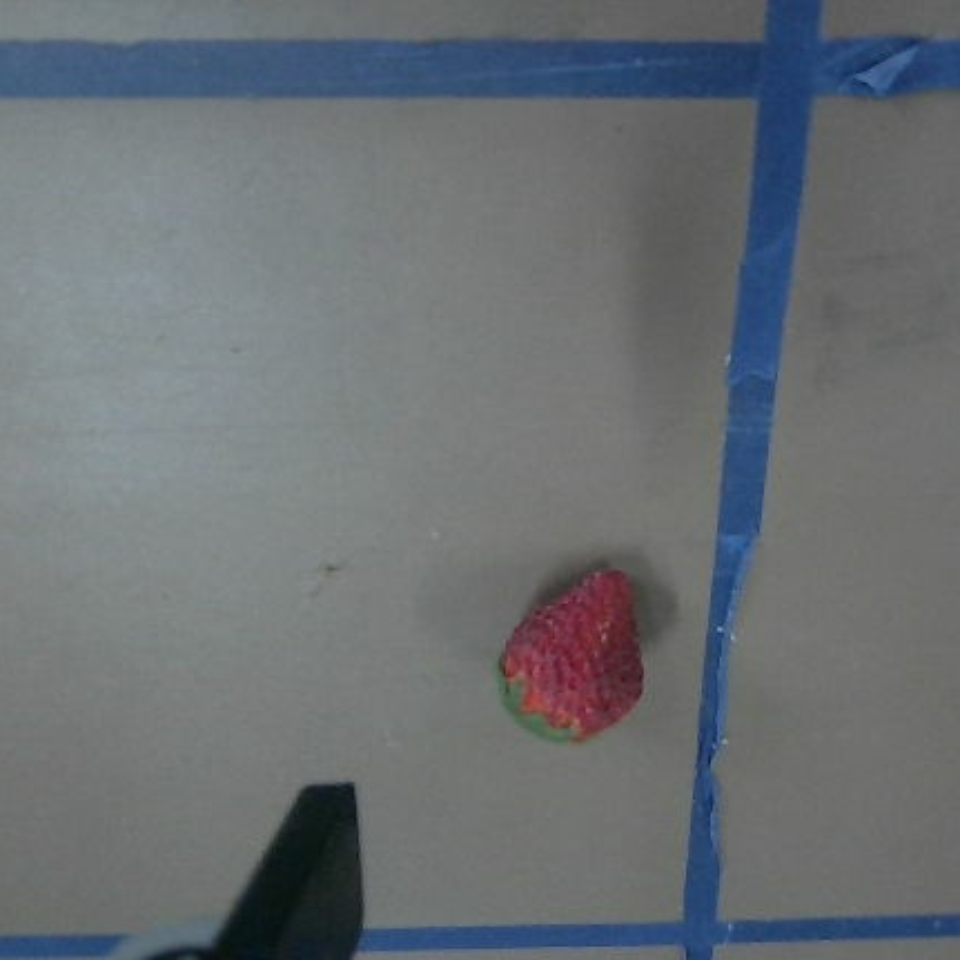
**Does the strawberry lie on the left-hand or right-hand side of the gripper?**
left

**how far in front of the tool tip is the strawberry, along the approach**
approximately 5.7 centimeters

